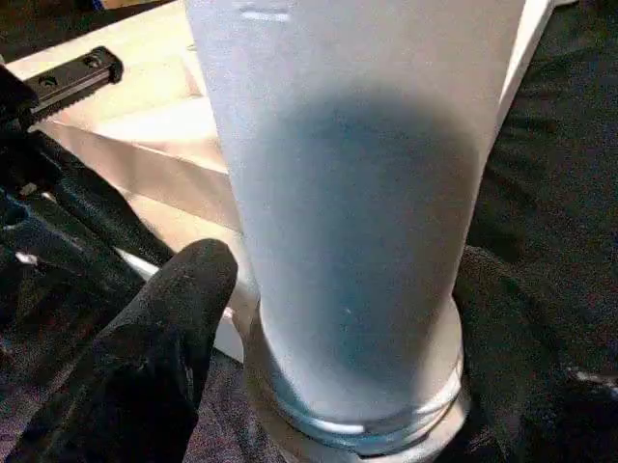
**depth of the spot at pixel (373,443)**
Seen from the camera, the spot at pixel (373,443) lies at a depth of 78 mm.

